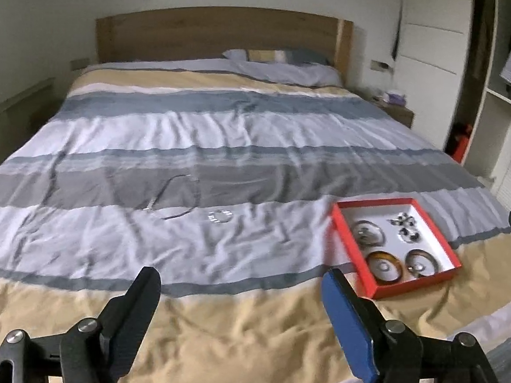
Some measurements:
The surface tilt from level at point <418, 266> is 0°.
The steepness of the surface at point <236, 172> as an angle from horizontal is 0°.
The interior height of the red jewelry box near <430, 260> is 32 millimetres.
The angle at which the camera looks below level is 34°.
